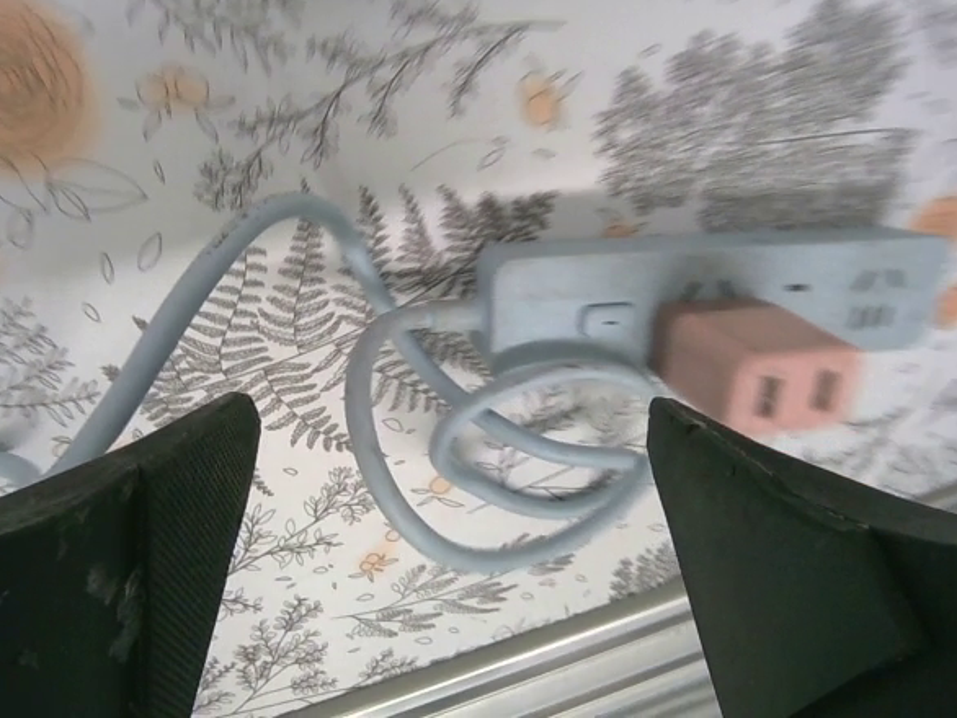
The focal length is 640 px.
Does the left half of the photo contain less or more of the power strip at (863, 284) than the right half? less
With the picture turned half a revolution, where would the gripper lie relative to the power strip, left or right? right
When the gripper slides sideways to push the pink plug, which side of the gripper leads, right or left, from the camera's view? right
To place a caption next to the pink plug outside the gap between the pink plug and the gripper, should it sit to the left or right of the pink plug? right
